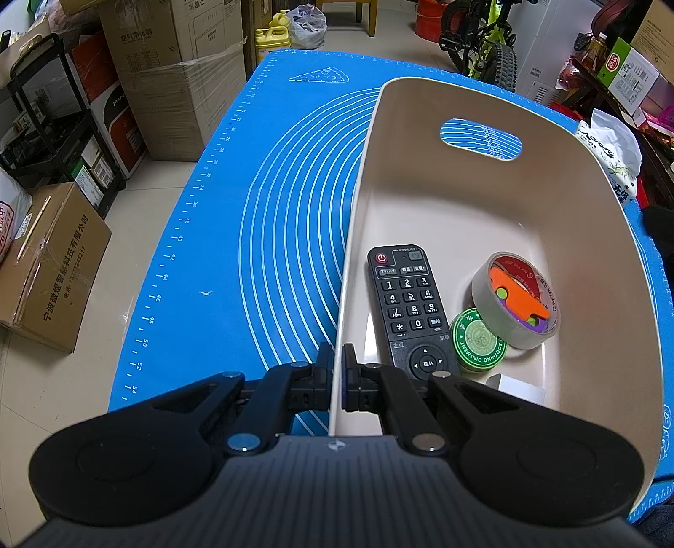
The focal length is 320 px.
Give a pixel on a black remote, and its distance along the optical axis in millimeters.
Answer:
(406, 307), 222 millimeters

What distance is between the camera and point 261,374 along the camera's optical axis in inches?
8.32

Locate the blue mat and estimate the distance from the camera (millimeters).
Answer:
(252, 211), 277 millimeters

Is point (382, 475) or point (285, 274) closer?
point (382, 475)

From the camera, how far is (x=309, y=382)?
0.323 ft

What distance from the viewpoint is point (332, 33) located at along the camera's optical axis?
1.494m

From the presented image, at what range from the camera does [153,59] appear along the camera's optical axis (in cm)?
56.2

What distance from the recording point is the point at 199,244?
10.11 inches

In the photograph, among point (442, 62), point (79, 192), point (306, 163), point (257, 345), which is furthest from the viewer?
point (442, 62)

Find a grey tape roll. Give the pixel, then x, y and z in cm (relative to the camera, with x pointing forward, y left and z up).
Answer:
(512,303), at (22.0, -13.6, -2.2)

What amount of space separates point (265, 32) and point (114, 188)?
0.887m

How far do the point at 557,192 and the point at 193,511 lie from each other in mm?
332

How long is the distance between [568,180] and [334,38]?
1.812m

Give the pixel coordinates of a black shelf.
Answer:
(54, 125)

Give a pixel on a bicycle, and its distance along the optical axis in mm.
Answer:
(485, 37), 686 mm

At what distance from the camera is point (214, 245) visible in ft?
0.845

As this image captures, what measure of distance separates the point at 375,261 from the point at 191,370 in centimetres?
16.3

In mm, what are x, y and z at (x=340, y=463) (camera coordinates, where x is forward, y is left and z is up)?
(54, 0, -37)

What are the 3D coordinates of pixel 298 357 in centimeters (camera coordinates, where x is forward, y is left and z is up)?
(21.9, 3.0, -5.9)

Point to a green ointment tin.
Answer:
[477,339]

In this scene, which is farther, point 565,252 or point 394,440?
point 565,252

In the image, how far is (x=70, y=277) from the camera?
1.913ft

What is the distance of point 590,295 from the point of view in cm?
19.7
